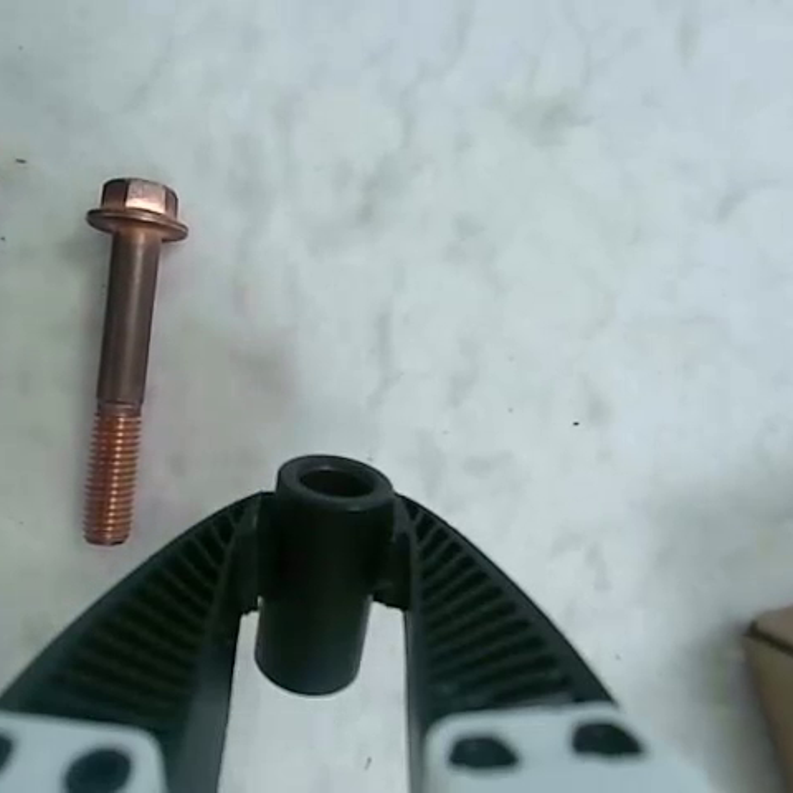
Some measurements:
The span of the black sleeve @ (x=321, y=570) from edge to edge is 0.020 m.
